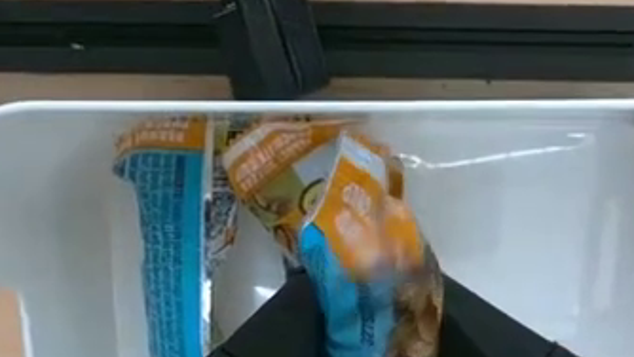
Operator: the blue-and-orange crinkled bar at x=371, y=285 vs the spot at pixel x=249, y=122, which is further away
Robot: the spot at pixel x=249, y=122
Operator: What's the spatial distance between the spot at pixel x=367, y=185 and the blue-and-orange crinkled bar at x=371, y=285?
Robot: 1.6 cm
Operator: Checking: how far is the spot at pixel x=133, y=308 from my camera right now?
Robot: 19.4 cm
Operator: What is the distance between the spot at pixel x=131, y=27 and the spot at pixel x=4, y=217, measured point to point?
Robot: 6.6 cm
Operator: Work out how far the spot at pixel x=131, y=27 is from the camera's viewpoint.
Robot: 17.0 cm
